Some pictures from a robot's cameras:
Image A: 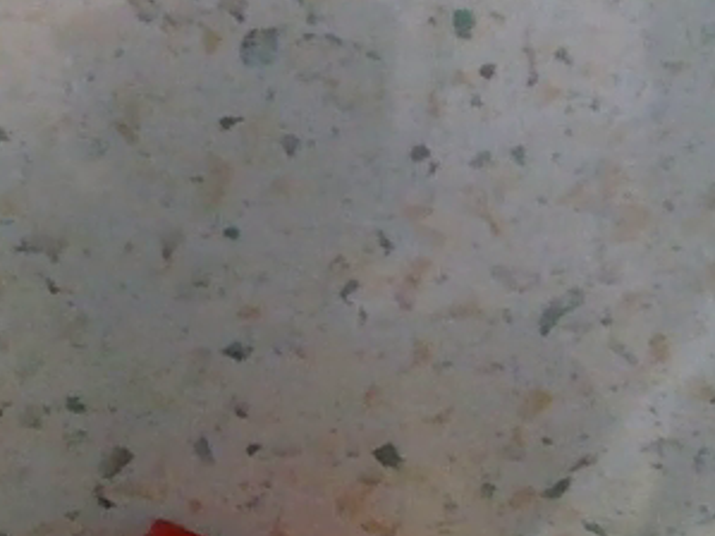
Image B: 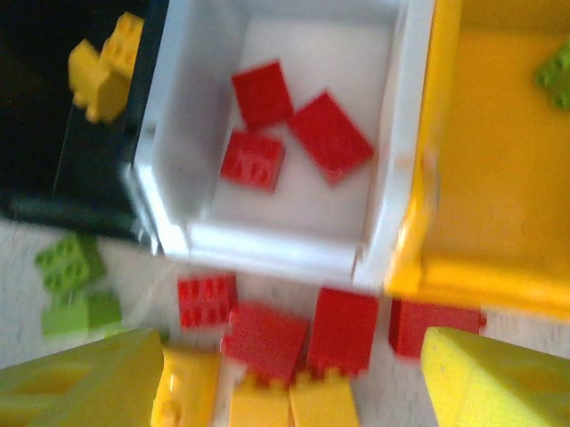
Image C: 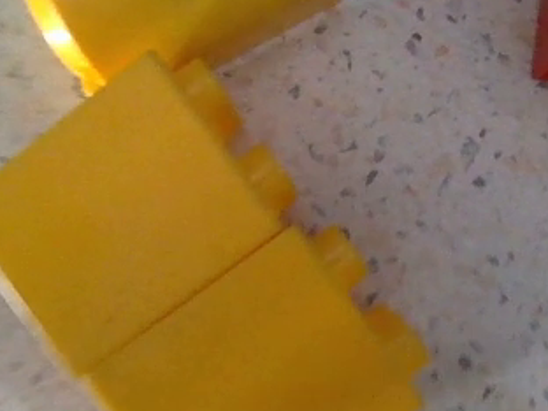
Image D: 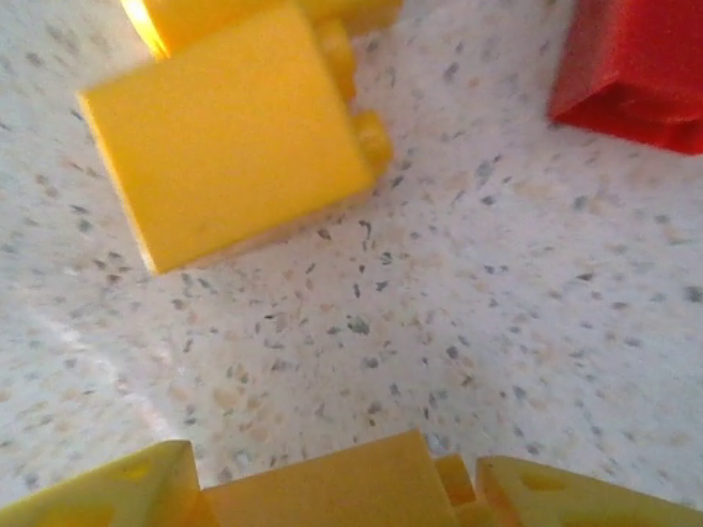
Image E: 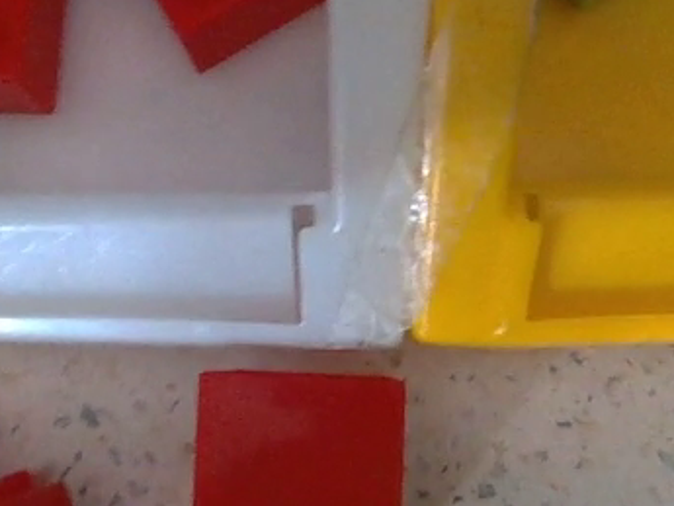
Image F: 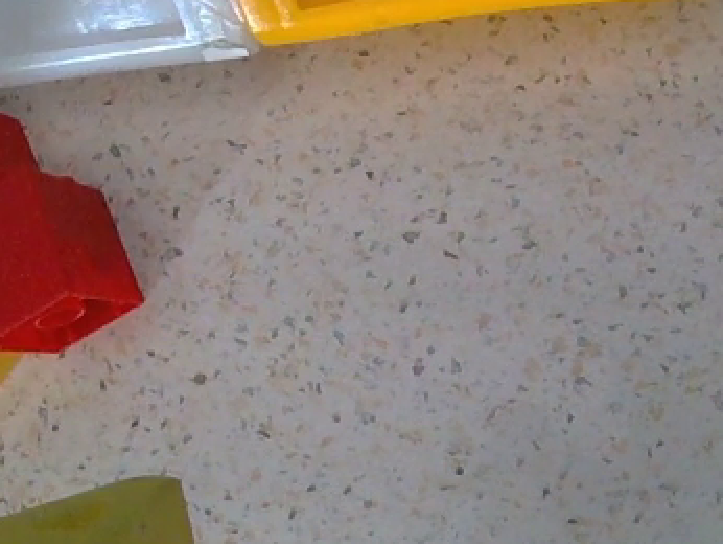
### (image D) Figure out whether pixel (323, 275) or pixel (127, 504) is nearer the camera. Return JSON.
{"result": "pixel (127, 504)"}

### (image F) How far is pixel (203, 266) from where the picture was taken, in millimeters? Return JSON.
{"result_mm": 239}

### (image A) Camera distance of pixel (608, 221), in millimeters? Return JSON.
{"result_mm": 89}

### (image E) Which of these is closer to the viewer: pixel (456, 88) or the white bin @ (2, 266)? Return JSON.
{"result": "pixel (456, 88)"}

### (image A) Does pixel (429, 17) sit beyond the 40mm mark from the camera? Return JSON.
{"result": true}

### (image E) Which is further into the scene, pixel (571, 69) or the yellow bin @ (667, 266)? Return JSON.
{"result": "pixel (571, 69)"}

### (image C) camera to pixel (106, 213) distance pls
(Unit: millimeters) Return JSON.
{"result_mm": 98}

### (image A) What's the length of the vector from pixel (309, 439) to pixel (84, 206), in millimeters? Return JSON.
{"result_mm": 30}

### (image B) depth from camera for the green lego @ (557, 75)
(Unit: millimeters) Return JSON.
{"result_mm": 192}

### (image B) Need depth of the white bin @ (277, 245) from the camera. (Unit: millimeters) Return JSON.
{"result_mm": 180}

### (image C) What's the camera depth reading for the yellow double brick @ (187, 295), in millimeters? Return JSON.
{"result_mm": 97}

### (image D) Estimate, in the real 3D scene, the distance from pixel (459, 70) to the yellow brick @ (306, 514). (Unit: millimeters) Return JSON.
{"result_mm": 90}

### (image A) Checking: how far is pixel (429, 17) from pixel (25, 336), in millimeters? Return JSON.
{"result_mm": 46}

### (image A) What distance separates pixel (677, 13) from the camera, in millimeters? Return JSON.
{"result_mm": 87}

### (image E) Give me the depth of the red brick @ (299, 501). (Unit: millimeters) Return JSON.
{"result_mm": 113}

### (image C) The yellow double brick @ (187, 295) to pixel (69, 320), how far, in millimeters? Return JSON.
{"result_mm": 18}

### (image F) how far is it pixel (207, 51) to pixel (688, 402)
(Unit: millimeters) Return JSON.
{"result_mm": 148}

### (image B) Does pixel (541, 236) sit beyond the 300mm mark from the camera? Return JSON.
{"result": false}

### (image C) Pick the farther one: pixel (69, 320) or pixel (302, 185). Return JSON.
{"result": "pixel (302, 185)"}

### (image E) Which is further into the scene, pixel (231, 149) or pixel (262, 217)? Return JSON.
{"result": "pixel (231, 149)"}

